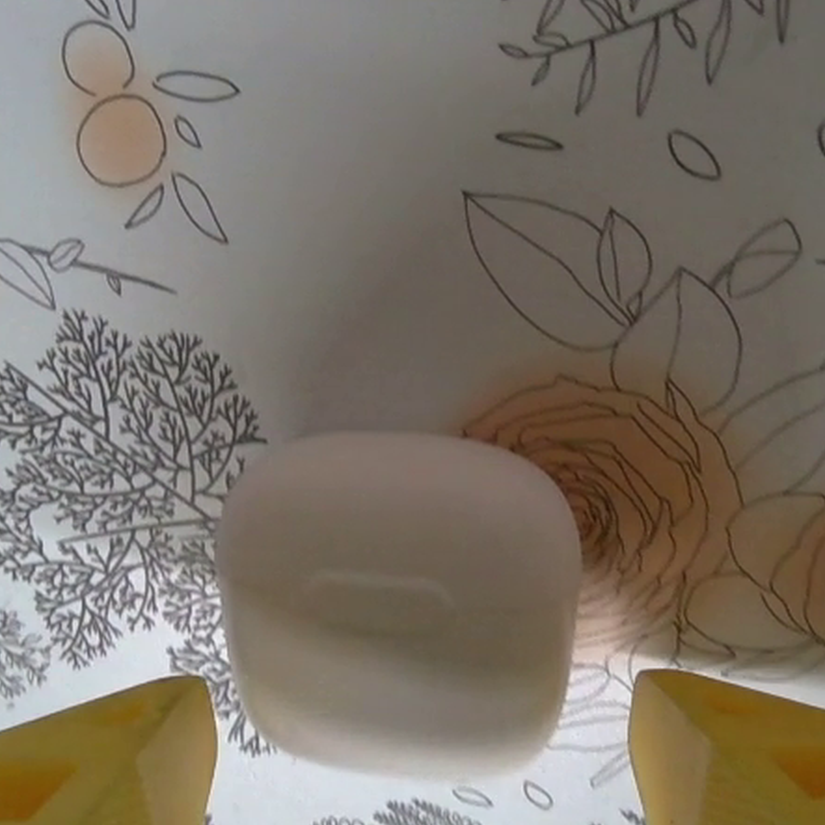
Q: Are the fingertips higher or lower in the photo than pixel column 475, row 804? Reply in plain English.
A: The fingertips are higher in the photo.
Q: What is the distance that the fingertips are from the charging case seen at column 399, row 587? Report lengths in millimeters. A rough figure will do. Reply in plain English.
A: Straight-line range from the fingertips to the charging case seen at column 399, row 587: 18 mm.
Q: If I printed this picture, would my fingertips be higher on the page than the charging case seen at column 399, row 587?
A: No.
